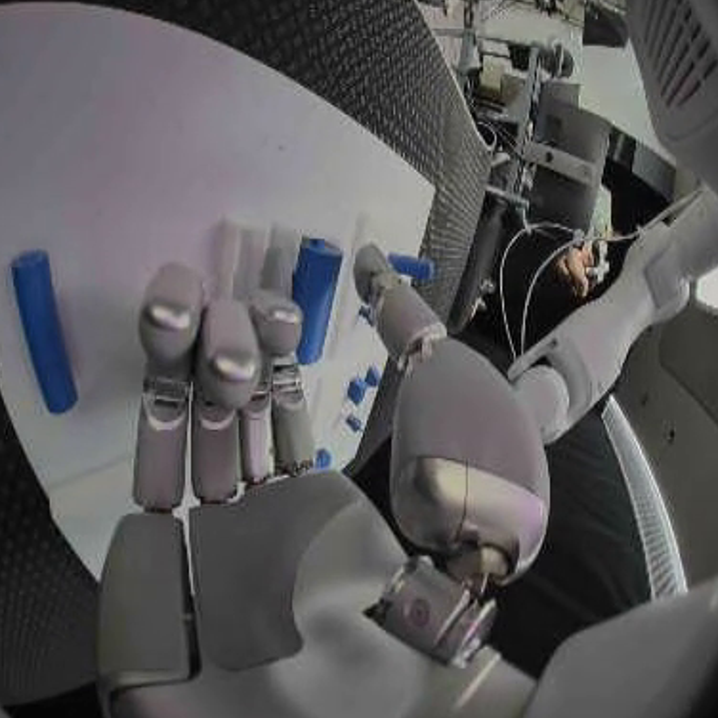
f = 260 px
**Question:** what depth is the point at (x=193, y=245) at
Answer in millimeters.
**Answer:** Depth: 96 mm.

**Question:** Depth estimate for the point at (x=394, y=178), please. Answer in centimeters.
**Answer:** It's roughly 21 cm from the lens.

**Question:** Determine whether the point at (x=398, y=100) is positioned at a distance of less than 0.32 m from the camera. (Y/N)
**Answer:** Y

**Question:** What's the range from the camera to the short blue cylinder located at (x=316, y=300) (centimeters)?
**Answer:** About 15 cm from the camera.

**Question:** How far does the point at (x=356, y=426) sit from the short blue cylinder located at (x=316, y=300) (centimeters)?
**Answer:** 19 cm or so.

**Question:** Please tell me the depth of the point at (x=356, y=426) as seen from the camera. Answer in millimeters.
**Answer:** 315 mm or so.

